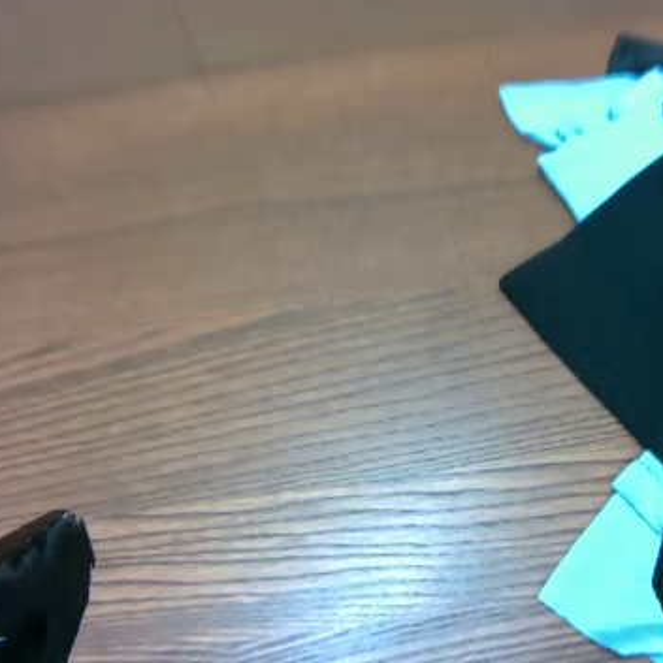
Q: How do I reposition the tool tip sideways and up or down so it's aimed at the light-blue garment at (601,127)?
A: You'd go 164mm right and 16mm up.
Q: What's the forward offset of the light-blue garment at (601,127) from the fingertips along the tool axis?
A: About 393mm along the axis.
